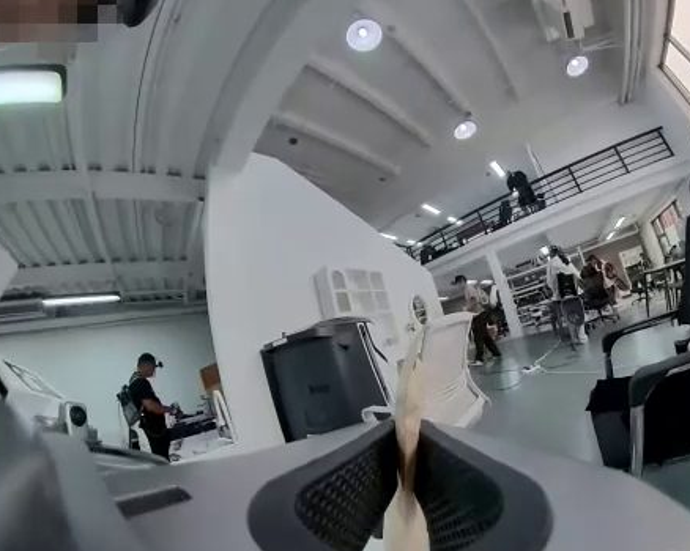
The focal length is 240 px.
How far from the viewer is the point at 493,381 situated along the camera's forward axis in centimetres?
225.7

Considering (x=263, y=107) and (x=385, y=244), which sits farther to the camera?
(x=385, y=244)

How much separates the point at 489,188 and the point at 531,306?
3.493 metres

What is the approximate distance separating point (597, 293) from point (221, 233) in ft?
17.134

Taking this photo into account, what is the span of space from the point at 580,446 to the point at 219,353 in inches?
83.61

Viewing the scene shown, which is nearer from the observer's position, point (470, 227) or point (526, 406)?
point (526, 406)

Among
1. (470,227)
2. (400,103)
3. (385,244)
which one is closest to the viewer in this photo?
(385,244)

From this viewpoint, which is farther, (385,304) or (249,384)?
(385,304)

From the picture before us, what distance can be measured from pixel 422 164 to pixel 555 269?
4.616 metres

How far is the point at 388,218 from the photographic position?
7.324 metres

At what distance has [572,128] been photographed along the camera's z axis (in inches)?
136.72

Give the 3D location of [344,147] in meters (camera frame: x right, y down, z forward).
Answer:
(-0.118, -2.988, 5.425)

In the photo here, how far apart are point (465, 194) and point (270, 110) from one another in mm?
6105

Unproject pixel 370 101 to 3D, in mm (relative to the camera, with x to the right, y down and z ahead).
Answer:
(361, -3689, 4592)

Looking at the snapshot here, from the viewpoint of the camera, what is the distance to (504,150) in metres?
4.891

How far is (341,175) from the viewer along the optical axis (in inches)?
244.60

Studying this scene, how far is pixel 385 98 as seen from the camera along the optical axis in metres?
4.664

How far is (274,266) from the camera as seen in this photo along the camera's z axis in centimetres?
262.5

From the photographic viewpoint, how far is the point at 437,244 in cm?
634.6

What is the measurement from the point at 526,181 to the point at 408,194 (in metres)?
3.211

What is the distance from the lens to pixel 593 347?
1.829 m

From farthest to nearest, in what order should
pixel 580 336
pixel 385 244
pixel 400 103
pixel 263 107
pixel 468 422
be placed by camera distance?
pixel 400 103
pixel 385 244
pixel 580 336
pixel 263 107
pixel 468 422

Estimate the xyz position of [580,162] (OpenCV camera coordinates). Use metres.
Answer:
(4.776, -2.702, 3.357)
